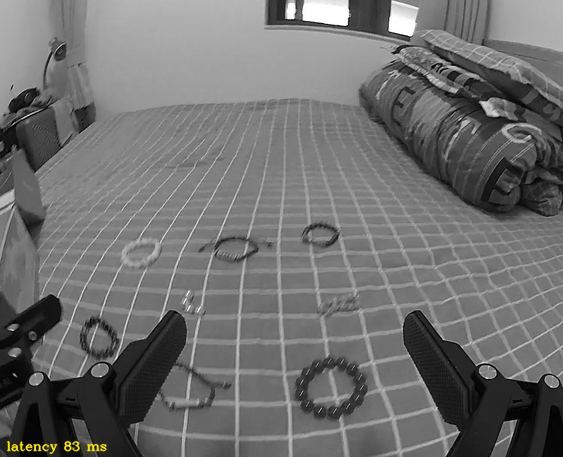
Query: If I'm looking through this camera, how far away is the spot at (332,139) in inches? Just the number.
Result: 34.9
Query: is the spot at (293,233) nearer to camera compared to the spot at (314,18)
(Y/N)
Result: Y
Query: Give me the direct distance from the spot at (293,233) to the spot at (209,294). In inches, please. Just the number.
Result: 6.9
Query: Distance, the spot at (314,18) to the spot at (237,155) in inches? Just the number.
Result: 35.5
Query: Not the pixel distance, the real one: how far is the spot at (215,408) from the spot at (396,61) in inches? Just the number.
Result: 51.5
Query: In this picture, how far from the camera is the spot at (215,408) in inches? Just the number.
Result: 8.1
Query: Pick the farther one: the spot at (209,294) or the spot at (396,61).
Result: spot at (396,61)
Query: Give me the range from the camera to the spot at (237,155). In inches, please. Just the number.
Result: 30.1
